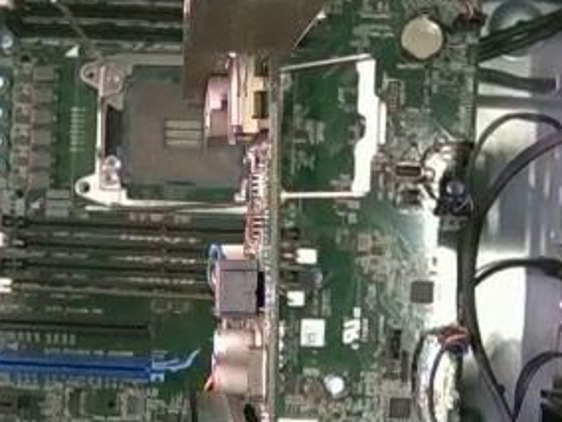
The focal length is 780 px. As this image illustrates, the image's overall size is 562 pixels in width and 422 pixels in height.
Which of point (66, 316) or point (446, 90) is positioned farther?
point (446, 90)

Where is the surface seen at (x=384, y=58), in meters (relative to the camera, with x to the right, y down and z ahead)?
(0.049, -0.073, 0.394)

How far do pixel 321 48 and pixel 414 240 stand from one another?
0.104 meters

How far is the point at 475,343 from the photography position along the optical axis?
1.246 feet

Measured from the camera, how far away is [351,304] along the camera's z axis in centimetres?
38.6

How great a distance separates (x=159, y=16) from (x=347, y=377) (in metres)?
0.199

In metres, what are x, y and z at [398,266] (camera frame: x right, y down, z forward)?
(0.057, 0.028, 0.389)

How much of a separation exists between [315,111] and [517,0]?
119 millimetres

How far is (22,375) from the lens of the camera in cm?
36.9

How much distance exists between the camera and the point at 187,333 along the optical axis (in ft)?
1.238

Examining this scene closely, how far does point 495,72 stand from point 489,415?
0.171 meters

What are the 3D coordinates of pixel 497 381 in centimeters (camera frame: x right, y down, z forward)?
(10.1, 8.0, 37.1)

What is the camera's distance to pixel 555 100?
1.360 feet

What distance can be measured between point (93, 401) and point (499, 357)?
206 millimetres

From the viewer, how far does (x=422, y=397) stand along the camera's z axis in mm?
388

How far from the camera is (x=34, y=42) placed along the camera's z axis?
14.86 inches

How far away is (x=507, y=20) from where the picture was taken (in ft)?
1.362

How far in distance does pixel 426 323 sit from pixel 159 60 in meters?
0.184

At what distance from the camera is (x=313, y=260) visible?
0.376 meters
